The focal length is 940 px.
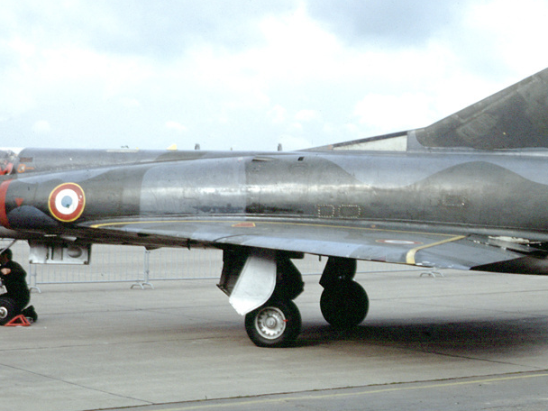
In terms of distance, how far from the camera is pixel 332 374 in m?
10.3

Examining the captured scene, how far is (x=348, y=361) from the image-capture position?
11.1 metres

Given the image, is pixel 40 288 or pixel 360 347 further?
pixel 40 288

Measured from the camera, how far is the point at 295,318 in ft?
39.3

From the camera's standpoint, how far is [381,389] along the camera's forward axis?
9.32 m

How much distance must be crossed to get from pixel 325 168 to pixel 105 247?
21.3 metres

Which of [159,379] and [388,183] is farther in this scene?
[388,183]

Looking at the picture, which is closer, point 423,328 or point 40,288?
point 423,328

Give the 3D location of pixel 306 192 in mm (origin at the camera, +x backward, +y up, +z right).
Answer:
(-12385, 173, 432)

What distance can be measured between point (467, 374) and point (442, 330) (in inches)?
152

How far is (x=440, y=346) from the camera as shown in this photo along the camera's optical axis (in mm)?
12450

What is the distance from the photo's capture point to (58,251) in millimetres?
13667

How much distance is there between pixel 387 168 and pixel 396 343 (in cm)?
236

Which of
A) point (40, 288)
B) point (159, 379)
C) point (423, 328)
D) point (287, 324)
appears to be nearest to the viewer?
point (159, 379)

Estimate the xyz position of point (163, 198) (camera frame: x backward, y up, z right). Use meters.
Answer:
(-12.72, 0.09, -1.51)

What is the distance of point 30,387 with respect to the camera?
928 cm

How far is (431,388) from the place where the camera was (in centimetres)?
937

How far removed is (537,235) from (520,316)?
4.51 metres

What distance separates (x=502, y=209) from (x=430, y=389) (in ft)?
11.0

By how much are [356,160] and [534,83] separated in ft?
8.37

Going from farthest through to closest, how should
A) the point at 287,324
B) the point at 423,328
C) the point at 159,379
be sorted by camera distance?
the point at 423,328 → the point at 287,324 → the point at 159,379

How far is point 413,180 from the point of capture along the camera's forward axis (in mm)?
12158

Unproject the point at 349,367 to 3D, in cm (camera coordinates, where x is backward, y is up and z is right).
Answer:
(-1076, -184, 85)
